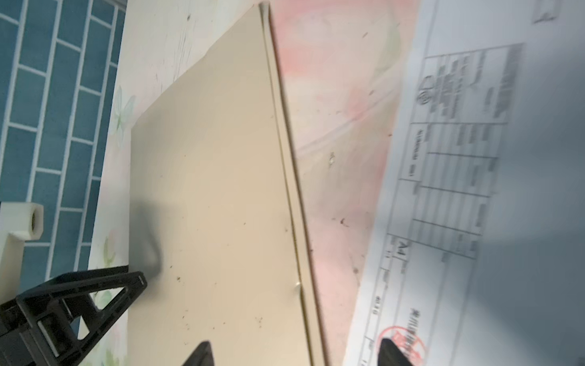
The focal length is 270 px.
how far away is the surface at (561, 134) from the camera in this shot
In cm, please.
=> 10 centimeters
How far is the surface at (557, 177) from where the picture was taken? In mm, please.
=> 99 millimeters
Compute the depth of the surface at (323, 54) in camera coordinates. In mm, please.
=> 183 millimeters
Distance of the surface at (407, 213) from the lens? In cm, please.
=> 13 centimeters
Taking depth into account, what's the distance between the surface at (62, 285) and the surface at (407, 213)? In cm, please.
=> 24 centimeters
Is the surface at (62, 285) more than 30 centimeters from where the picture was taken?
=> no
